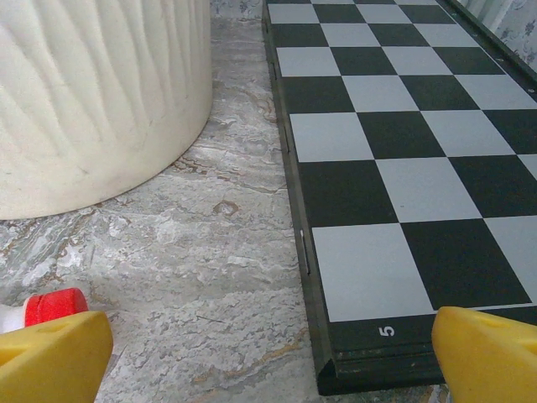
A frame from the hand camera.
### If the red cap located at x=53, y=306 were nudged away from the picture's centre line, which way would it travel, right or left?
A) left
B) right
A

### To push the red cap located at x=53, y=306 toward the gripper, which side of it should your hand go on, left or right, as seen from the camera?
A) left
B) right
A

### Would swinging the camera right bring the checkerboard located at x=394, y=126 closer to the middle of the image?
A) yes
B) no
A

